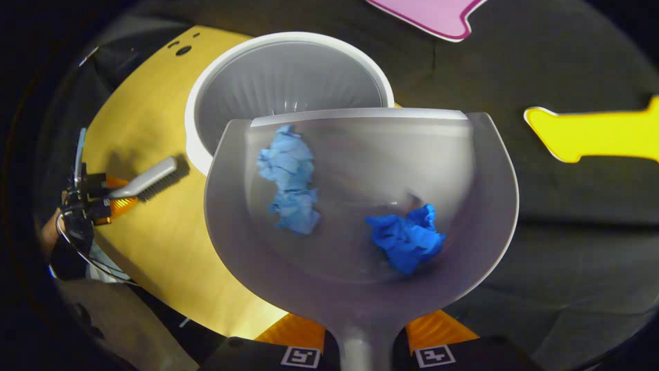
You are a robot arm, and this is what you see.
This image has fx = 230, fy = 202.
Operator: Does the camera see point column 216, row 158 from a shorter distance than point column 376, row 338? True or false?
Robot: false
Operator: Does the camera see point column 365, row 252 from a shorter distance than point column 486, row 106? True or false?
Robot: true
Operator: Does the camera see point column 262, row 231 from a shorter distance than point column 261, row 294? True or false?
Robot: false
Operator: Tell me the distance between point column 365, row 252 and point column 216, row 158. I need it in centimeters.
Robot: roughly 13.7 centimetres
